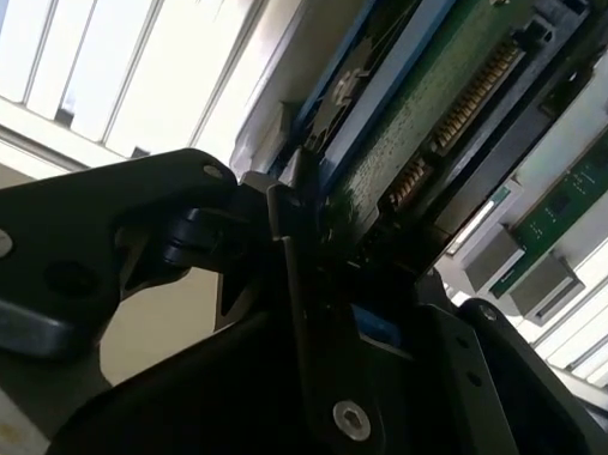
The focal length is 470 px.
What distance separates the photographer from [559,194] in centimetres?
24.3

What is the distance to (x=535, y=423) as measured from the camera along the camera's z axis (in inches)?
3.55

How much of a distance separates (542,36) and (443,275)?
0.679ft

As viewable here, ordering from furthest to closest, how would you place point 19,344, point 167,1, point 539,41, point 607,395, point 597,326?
point 607,395 → point 597,326 → point 167,1 → point 539,41 → point 19,344

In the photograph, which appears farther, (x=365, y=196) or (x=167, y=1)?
(x=167, y=1)

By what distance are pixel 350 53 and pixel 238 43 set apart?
2.72 inches

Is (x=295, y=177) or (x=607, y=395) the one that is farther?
(x=607, y=395)

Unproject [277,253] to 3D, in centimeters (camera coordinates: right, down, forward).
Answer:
(-0.5, 0.5, 9.4)

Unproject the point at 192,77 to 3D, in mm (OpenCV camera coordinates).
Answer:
(-53, -72, 226)

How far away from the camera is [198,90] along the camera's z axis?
0.230 meters

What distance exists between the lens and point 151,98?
23.2 cm

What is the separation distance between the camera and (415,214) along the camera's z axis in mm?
100

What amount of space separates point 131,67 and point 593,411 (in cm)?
39.7

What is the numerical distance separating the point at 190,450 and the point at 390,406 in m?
0.034

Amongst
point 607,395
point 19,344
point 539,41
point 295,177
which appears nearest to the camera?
point 19,344

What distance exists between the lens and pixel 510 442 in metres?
0.073

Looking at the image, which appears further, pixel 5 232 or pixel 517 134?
pixel 517 134

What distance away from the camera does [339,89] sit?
16.1 centimetres

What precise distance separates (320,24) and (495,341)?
0.535 feet

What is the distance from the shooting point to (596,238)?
266 millimetres

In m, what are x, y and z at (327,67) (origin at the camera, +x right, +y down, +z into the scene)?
(0.011, -0.071, 0.207)

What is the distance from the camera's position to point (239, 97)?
23.1 cm

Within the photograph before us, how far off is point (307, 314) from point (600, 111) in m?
0.219
